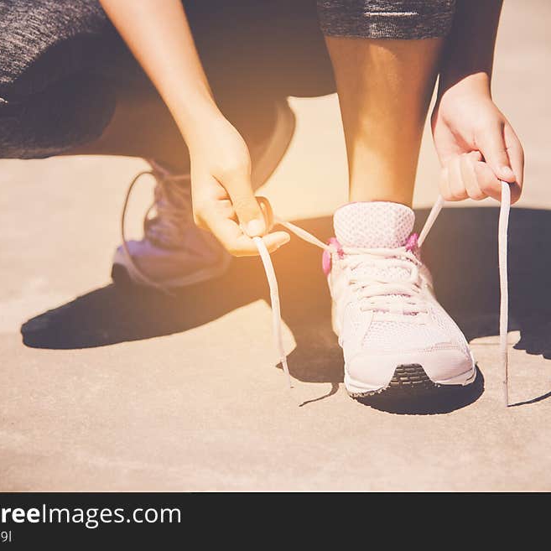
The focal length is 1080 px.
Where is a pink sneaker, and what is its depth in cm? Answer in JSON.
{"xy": [390, 307], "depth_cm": 82.7}
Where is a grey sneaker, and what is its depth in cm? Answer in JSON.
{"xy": [177, 225], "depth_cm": 105.5}
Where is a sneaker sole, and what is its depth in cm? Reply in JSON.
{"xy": [413, 383], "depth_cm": 78.9}
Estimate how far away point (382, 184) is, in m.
0.857
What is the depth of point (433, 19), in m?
0.807
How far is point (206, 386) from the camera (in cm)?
86.3
